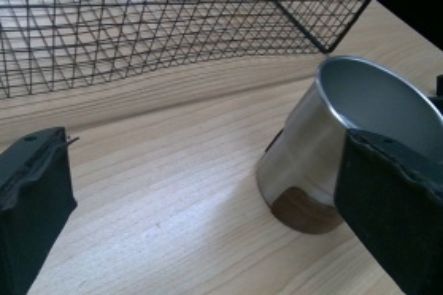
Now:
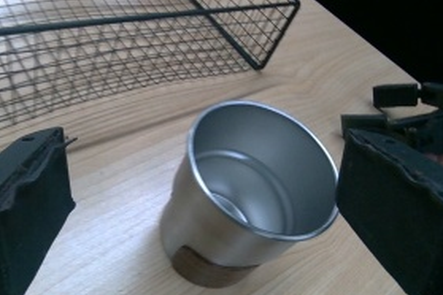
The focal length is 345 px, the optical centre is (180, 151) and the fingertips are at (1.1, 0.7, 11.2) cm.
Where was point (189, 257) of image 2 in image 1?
[296, 198]
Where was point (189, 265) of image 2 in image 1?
[294, 206]
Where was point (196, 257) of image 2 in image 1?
[303, 197]
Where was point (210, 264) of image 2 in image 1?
[316, 203]
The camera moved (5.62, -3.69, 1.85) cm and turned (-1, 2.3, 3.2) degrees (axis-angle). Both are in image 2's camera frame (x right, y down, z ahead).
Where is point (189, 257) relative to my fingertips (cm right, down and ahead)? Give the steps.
Same point in image 1: (296, 198)
Lens distortion: small
Without the rotation = (296, 198) rotated by (1, -2.3, -3.2) degrees = (283, 185)
Parallax in x = 283 − 189 = 94 px
Pixels from centre = 283 − 180 = 103 px
Depth = (focal length × move right − pixels from centre × move ahead) / parallax = (345 × 5.62 − 103 × 1.85) / 94 = (1938.9 − 190.55) / 94 = 1748.35 / 94 = 18.6 cm
Right of the camera = (x − centre x) × depth / focal length = (189 − 180) × 18.6 / 345 = 0.5 cm
Down from the camera = (y − centre y) × depth / focal length = (257 − 151) × 18.6 / 345 = 5.7 cm
From the fingertips = (right, down, depth) − fingertips = (0.5, 5.7, 18.6) − (1.1, 0.7, 11.2) = (-0.6, 5.0, 7.4) cm
Between the fingers? no
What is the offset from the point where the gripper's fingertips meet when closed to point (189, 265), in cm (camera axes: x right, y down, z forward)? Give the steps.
Same point in image 1: (294, 206)
Lens distortion: small
Without the rotation = (294, 206) rotated by (1, -2.3, -3.2) degrees = (281, 193)
Parallax in x = 281 − 189 = 92 px
Pixels from centre = 281 − 180 = 101 px
Depth = (focal length × move right − pixels from centre × move ahead) / parallax = (345 × 5.62 − 101 × 1.85) / 92 = (1938.9 − 186.85) / 92 = 1752.05 / 92 = 19.0 cm
Right of the camera = (x − centre x) × depth / focal length = (189 − 180) × 19.0 / 345 = 0.5 cm
Down from the camera = (y − centre y) × depth / focal length = (265 − 151) × 19.0 / 345 = 6.3 cm
From the fingertips = (right, down, depth) − fingertips = (0.5, 6.3, 19.0) − (1.1, 0.7, 11.2) = (-0.6, 5.6, 7.8) cm
Between the fingers? no
